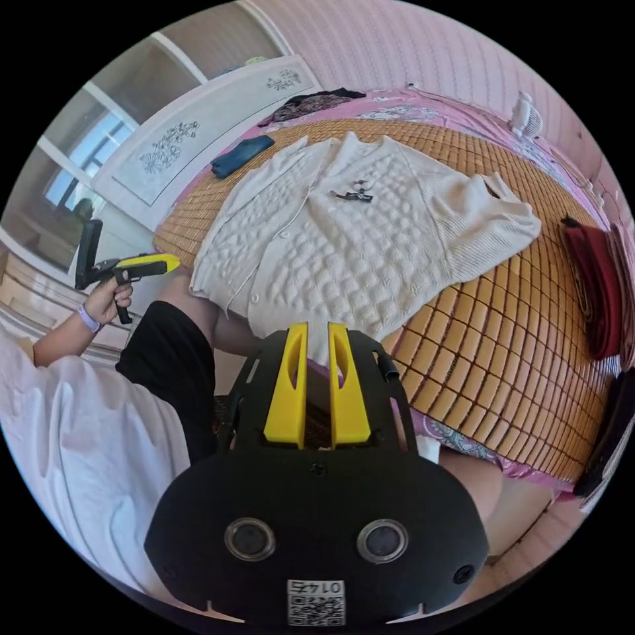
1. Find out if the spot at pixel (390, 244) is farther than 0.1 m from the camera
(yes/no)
Yes
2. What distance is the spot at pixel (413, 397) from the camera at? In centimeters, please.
17.9 cm
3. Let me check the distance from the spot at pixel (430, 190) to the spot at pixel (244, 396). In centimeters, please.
37.8 cm
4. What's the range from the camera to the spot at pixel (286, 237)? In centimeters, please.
28.1 cm
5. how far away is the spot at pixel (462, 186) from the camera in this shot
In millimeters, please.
219 mm
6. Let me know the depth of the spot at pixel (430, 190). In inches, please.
9.2 in
